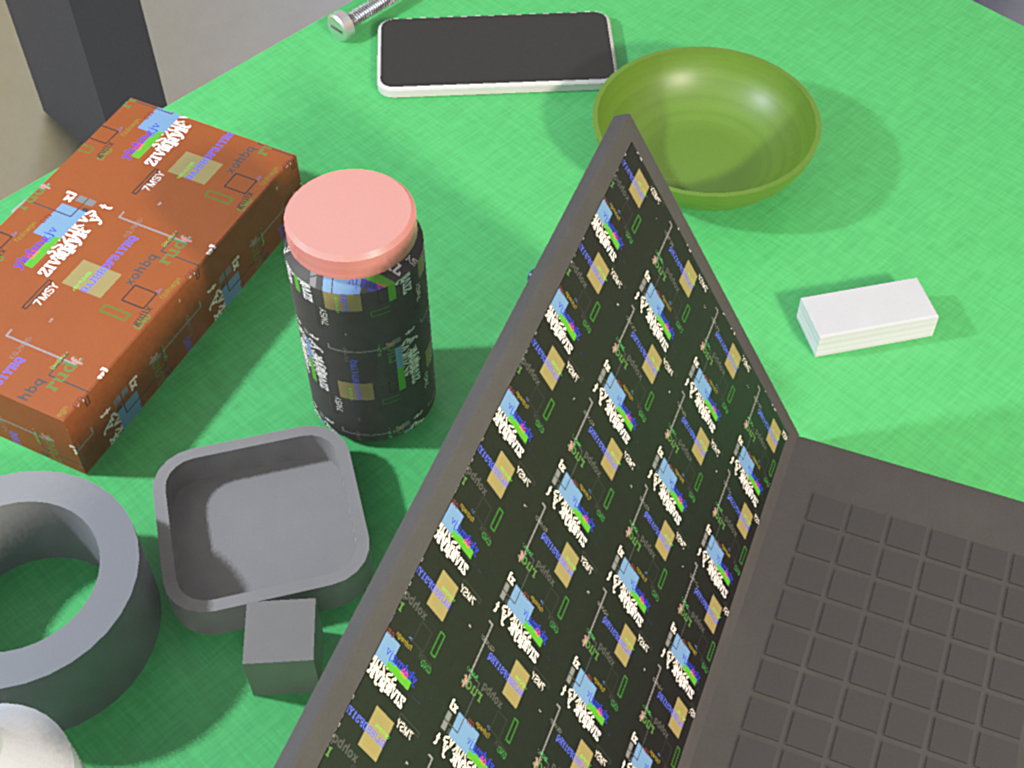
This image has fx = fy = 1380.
Q: Camera-to-box at column 127, row 271 range?
A: 71.6 centimetres.
Q: Which object lies further away from the lens, the bowl at column 715, row 123 or the tray at column 260, row 526?
A: The bowl.
Q: Of the two, the surface at column 99, row 692 and the surface at column 535, row 34, which is closest to the camera?
A: The surface at column 99, row 692.
Q: Estimate depth: the jar at column 361, row 302.
A: 61.5 centimetres.
